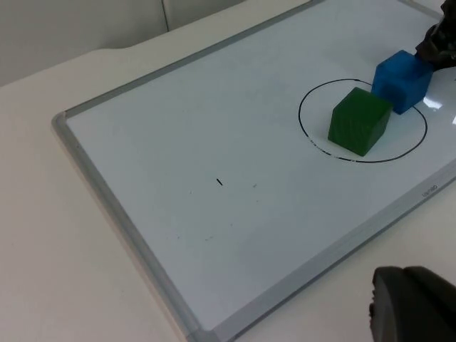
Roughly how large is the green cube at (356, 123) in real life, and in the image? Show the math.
Physical size ≈ 6.7 cm
Opposite edges: (345, 147), (372, 94)
Size in pixels = √((372 − 345)² + (147 − 94)²) = 59 px
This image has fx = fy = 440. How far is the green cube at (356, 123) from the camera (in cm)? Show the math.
Depth = focal length × physical size / size in pixels = 440 × 6.7 / 59 = 50.0 cm
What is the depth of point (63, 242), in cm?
46.6
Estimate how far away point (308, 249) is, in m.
0.438
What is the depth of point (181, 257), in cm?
44.2
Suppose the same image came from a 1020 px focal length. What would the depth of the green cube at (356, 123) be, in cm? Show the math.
Depth = focal length × physical size / size in pixels = 1020 × 6.7 / 59 = 115.8 cm
